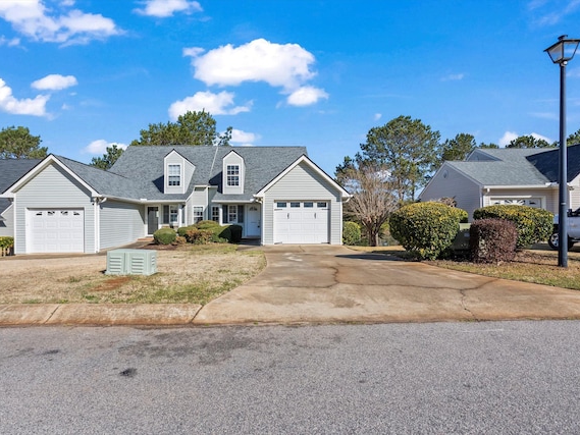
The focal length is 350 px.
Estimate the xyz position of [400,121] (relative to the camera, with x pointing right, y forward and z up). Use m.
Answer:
(12.35, 39.29, 10.77)

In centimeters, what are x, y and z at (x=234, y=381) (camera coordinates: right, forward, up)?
(-59, 373, -175)

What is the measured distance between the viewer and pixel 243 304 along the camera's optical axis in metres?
6.61

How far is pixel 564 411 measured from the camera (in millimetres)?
3085

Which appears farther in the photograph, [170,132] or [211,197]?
[170,132]

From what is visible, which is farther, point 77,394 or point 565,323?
point 565,323

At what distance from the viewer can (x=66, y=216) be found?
17561 millimetres

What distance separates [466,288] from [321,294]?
128 inches

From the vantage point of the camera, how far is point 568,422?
2911mm

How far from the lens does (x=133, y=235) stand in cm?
2165

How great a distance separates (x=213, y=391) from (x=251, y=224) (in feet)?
66.6

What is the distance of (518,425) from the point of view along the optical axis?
288 centimetres

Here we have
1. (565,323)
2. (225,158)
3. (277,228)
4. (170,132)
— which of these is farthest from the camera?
(170,132)

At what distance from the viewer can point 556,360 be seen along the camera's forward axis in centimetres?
418

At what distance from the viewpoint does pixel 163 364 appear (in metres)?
4.22

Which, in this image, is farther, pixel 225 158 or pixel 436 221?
pixel 225 158

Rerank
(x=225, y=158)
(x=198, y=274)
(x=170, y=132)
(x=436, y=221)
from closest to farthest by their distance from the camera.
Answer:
1. (x=198, y=274)
2. (x=436, y=221)
3. (x=225, y=158)
4. (x=170, y=132)

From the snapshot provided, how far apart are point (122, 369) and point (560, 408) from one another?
14.7ft

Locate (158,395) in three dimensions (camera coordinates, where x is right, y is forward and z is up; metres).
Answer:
(-1.29, 3.44, -1.75)

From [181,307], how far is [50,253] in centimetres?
1485

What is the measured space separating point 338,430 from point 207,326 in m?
3.31

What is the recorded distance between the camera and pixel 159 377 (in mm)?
3862

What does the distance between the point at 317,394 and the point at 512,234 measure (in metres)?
9.68
